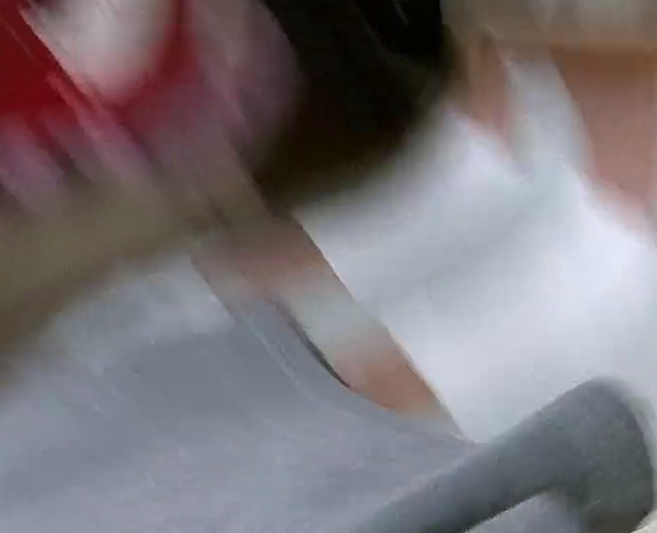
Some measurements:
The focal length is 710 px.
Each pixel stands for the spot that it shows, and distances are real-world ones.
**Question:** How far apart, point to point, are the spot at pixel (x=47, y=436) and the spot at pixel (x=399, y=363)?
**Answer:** about 0.189 metres

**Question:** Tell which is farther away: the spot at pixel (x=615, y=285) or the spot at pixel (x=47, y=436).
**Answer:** the spot at pixel (x=47, y=436)

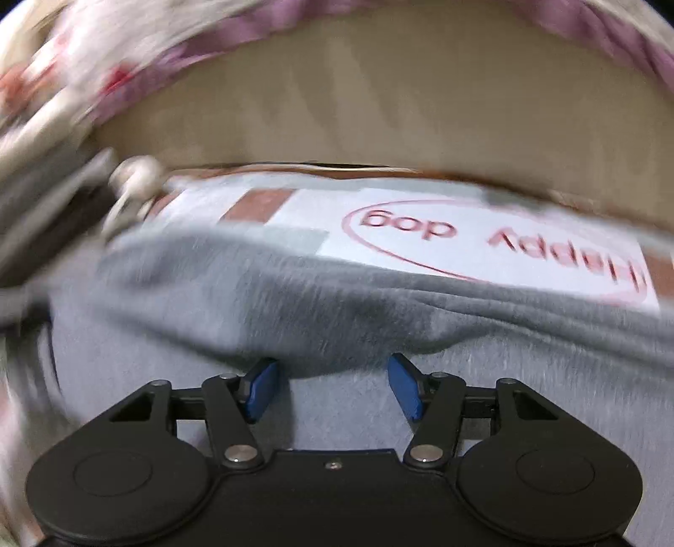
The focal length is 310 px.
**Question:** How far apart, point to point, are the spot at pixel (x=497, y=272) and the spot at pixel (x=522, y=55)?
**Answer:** about 0.185 metres

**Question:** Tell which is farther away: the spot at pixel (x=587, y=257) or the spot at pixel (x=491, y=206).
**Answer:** the spot at pixel (x=491, y=206)

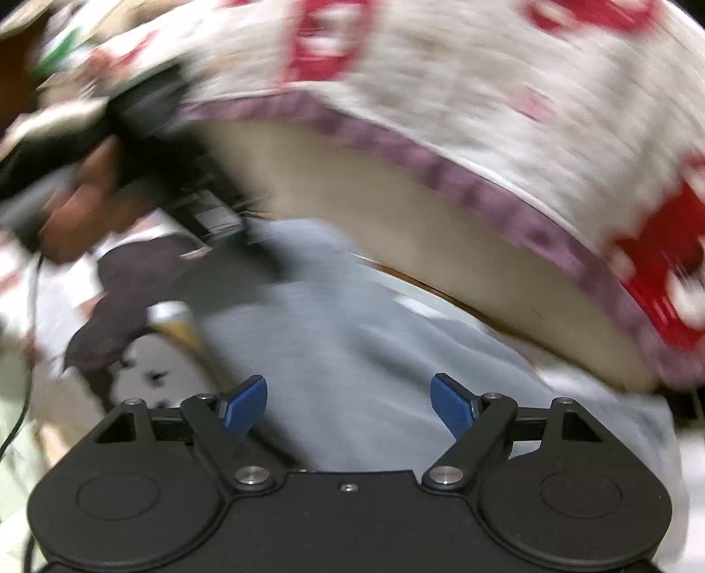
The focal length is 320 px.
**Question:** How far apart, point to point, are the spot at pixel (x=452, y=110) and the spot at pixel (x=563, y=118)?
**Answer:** about 0.121 metres

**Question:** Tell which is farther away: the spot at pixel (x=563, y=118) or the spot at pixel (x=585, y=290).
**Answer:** the spot at pixel (x=585, y=290)

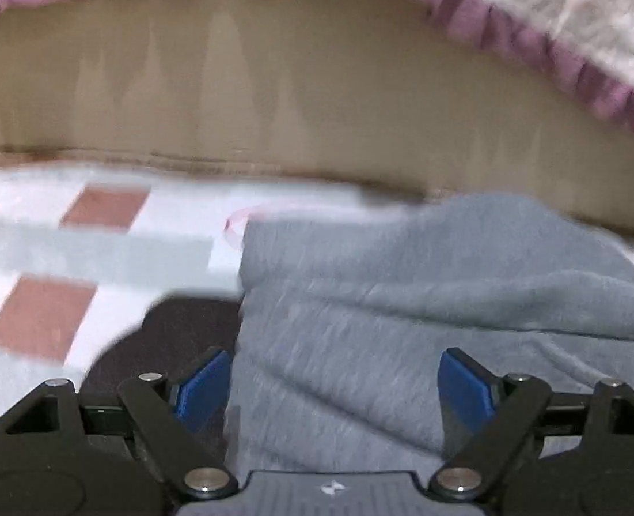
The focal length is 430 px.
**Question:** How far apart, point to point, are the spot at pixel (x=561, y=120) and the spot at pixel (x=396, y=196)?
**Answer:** about 0.193 metres

